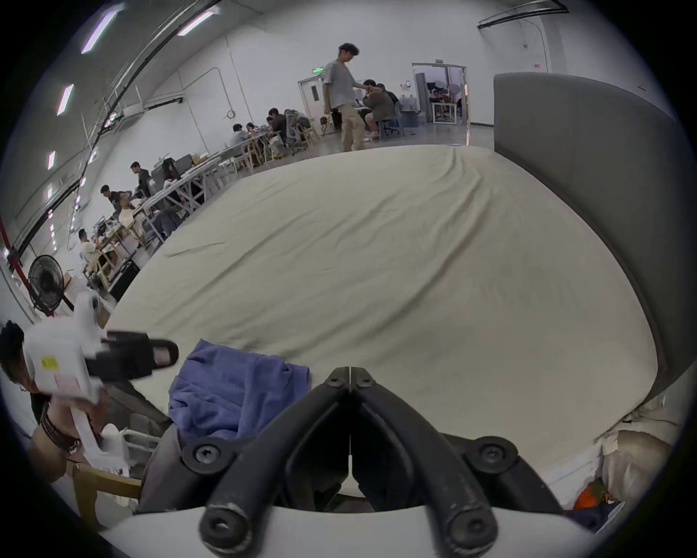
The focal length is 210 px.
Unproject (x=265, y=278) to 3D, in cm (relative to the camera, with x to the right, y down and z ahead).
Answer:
(-19.0, -0.3, 45.1)

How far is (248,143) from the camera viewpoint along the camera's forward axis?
150.04 inches

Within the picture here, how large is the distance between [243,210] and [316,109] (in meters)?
6.650

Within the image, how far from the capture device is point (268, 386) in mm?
254

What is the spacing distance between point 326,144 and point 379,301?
5061 mm

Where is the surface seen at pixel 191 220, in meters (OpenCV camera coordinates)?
(-0.963, -0.361, 0.996)

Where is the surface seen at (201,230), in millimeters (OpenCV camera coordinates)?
(-693, -229, 796)

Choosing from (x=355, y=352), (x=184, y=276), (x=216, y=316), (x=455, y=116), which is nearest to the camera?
(x=355, y=352)

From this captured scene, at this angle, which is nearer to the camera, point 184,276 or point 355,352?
point 355,352

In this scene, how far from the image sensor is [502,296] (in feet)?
0.976

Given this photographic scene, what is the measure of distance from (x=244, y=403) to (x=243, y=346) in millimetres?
120

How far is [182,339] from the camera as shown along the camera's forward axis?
37.0 centimetres

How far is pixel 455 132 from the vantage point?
3.913 m

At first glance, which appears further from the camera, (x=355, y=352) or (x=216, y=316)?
(x=216, y=316)

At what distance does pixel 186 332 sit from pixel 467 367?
0.568 metres

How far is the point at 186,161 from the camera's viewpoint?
1.894m

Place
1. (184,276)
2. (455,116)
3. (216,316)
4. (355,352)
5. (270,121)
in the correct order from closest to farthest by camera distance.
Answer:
1. (355,352)
2. (216,316)
3. (184,276)
4. (270,121)
5. (455,116)

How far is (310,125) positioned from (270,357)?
5783 millimetres

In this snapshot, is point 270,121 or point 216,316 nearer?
point 216,316

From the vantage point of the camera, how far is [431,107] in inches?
180.76

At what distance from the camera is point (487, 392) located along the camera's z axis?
209 millimetres

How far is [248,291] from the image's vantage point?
17.05 inches

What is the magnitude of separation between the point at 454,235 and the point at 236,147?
2843mm
